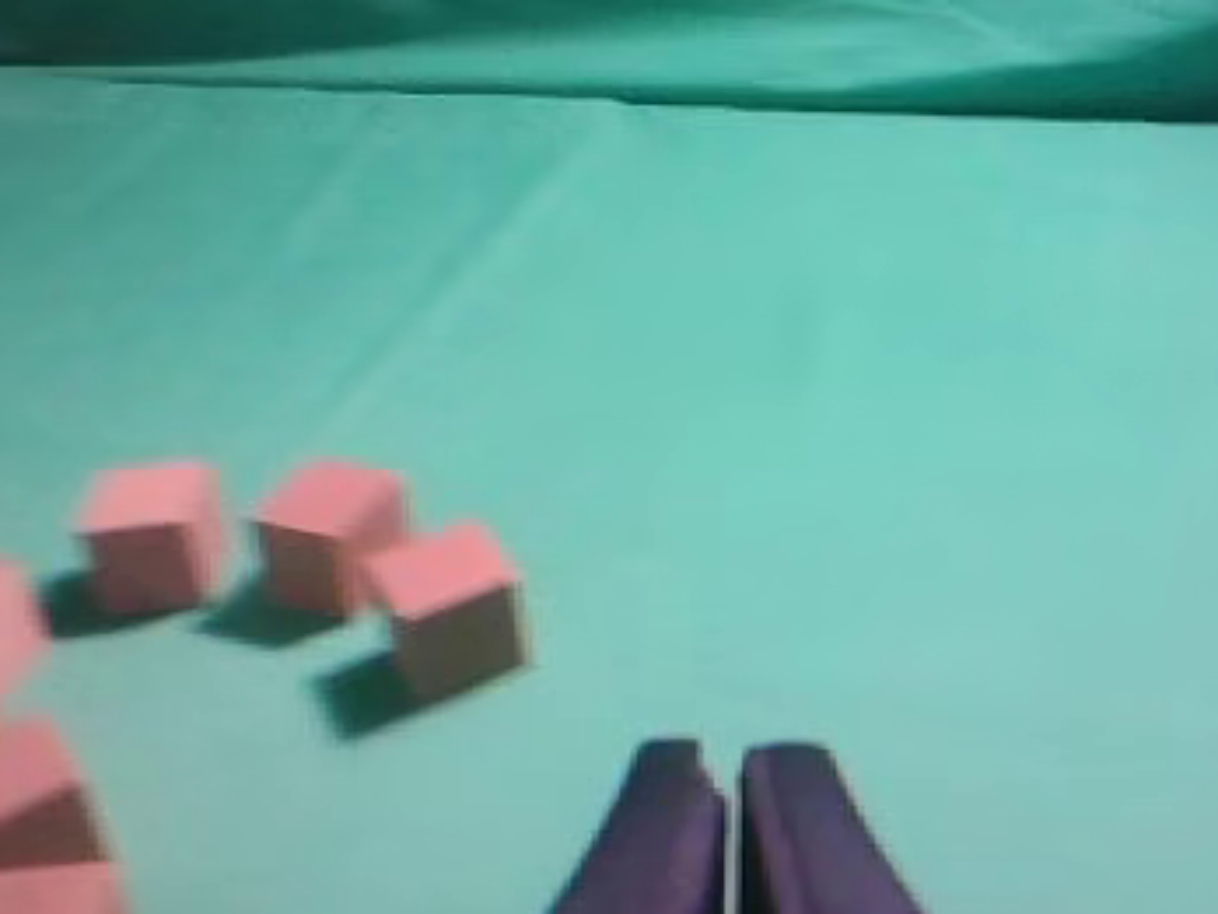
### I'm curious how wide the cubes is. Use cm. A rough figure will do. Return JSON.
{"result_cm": 3}

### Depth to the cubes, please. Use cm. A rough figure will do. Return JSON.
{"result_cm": 42}

